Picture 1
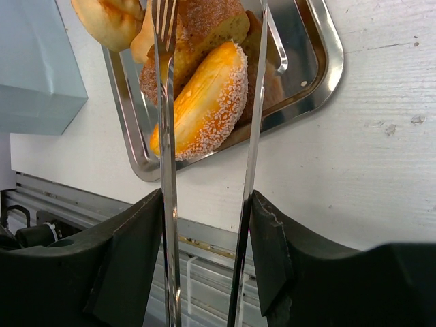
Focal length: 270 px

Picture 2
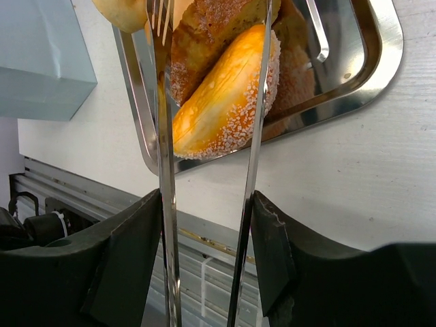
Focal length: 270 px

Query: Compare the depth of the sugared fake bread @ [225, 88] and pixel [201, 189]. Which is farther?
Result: pixel [201, 189]
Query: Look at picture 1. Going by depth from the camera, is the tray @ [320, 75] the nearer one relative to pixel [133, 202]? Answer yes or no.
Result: Yes.
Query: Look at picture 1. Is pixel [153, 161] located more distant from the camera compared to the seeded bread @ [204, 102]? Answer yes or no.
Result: Yes.
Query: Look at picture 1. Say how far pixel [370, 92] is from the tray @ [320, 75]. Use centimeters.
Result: 3.7
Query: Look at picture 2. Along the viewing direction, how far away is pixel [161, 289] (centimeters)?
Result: 33.3
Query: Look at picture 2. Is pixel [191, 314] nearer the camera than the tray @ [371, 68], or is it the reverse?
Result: tray @ [371, 68]
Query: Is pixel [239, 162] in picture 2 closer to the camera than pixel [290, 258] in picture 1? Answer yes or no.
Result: No.
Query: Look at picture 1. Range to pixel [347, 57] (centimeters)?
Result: 19.1
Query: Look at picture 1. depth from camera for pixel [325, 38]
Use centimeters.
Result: 19.4
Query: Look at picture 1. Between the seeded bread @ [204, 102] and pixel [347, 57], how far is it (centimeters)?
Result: 10.9
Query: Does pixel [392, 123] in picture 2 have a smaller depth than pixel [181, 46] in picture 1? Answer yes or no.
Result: Yes.
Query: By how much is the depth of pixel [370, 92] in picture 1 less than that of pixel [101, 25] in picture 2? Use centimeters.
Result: 17.5
